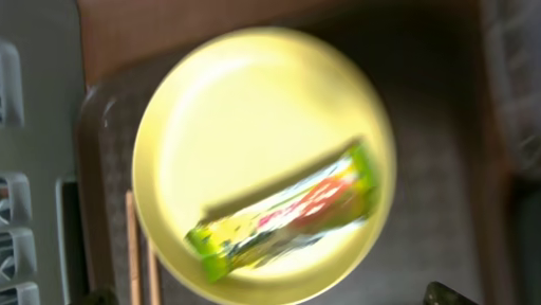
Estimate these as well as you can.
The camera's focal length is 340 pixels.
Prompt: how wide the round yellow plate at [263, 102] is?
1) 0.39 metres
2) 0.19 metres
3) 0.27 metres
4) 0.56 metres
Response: 2

